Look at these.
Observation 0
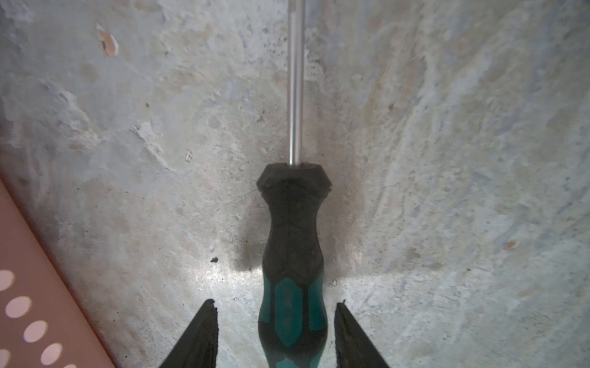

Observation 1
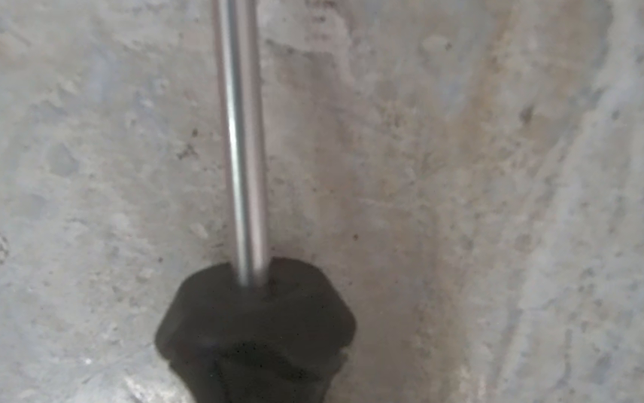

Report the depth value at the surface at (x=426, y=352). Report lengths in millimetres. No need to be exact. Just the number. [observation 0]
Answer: 117
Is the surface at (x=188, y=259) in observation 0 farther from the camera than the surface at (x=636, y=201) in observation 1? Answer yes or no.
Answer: yes
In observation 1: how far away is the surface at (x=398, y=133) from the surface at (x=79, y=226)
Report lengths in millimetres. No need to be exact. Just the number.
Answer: 55
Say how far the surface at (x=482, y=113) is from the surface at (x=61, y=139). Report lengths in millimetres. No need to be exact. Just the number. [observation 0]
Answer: 188
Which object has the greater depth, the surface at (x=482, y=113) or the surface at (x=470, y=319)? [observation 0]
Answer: surface at (x=470, y=319)
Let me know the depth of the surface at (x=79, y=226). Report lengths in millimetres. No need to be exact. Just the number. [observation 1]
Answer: 85
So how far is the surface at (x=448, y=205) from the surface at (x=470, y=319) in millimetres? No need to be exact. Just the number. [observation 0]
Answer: 64
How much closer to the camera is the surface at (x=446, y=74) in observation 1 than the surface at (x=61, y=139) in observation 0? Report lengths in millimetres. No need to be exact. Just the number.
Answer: 21
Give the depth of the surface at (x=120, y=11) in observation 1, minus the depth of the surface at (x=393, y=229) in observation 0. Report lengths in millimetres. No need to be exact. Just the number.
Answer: -22
